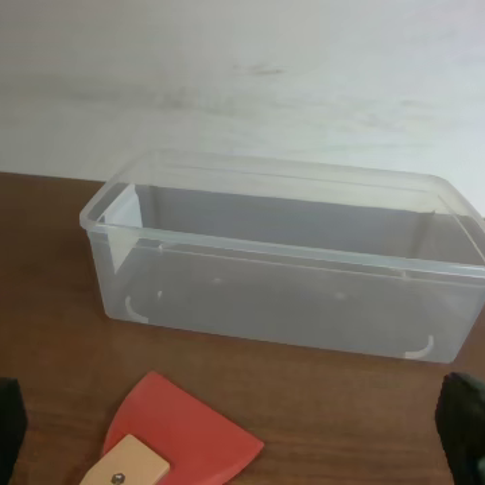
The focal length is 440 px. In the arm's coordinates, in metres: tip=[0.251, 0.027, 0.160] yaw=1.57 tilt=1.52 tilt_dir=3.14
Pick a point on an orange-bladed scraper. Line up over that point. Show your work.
Orange-bladed scraper: pixel (174, 445)
Going straight down, the gripper lands: below the picture
Error right in the picture ≈ -0.026 m
Error up in the picture ≈ 0.105 m
Picture right, in the arm's axes = (cos(yaw), sin(yaw)) = (cos(1.57), sin(1.57)) = (0.001, 1.000)
Picture up, in the arm's axes = (-sin(yaw), cos(yaw)) = (-1.000, 0.001)
Move = error right · picture right + error up · picture up = -0.026 · (0.001, 1.000) + 0.105 · (-1.000, 0.001) = (-0.105, -0.026) m
New position = tip + move = (0.251, 0.027) + (-0.105, -0.026) = (0.146, 0.001) m
Distance to move = √((-0.105)² + (-0.026)²) = 0.108 m
Lined up to begin with (within 0.02 m)? 0.108 ≥ 0.02, so no
